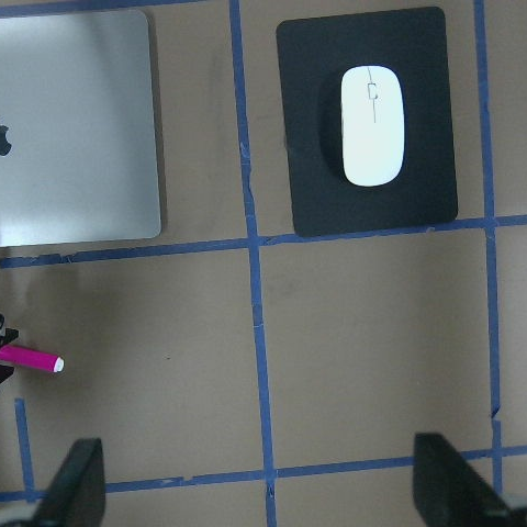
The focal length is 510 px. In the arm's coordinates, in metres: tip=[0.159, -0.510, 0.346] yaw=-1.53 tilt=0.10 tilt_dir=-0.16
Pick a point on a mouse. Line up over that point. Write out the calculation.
Mouse: pixel (370, 93)
Where the gripper would land: (224, 316)
Error right in the image ≈ 0.141 m
Error up in the image ≈ 0.207 m
Image right, in the arm's axes = (cos(yaw), sin(yaw)) = (cos(-1.53), sin(-1.53)) = (0.041, -0.999)
Image up, in the arm's axes = (-sin(yaw), cos(yaw)) = (0.999, 0.041)
Move = error right × image right + error up × image up = 0.141 × (0.041, -0.999) + 0.207 × (0.999, 0.041) = (0.213, -0.132) m
New position = tip + move = (0.159, -0.510) + (0.213, -0.132) = (0.372, -0.642) m
Length of the move = √(0.213² + (-0.132)²) = 0.251 m
Already lined up (within 0.02 m)? 0.251 ≥ 0.02, so no
